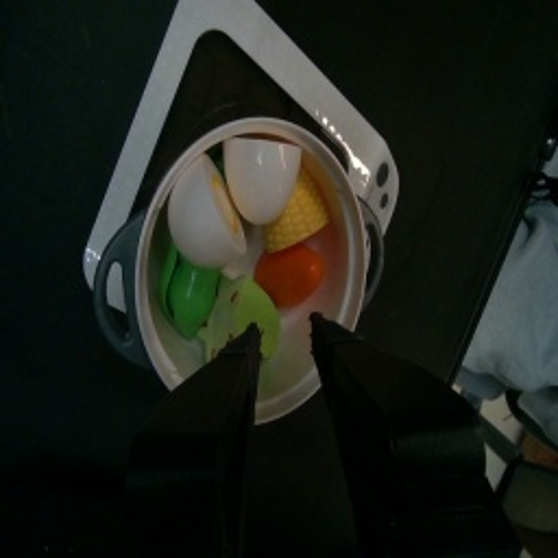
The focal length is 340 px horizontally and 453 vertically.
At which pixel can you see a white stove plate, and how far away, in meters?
(247,51), 0.206 meters

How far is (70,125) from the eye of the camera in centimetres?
20.0

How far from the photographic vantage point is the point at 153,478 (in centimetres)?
6.9

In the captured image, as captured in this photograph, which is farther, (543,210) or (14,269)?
(543,210)

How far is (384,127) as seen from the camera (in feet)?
0.862

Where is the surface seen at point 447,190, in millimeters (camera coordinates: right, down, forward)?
(147, -60, 297)

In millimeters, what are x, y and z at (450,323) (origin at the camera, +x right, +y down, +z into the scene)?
(170, 32, 339)

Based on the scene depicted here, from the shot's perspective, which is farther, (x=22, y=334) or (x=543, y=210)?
(x=543, y=210)

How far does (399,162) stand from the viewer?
27.5 cm

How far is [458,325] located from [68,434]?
35.0 centimetres

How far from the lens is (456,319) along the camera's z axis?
13.42 inches

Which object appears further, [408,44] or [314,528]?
[314,528]

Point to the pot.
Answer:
[136, 347]

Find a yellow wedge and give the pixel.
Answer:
(301, 212)

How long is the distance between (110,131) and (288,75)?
4.48 inches

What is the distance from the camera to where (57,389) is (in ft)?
0.758

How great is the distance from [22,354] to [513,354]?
64.8cm

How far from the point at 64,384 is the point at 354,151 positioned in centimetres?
23.6

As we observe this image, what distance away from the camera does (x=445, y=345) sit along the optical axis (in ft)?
1.131

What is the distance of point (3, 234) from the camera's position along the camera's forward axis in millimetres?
203
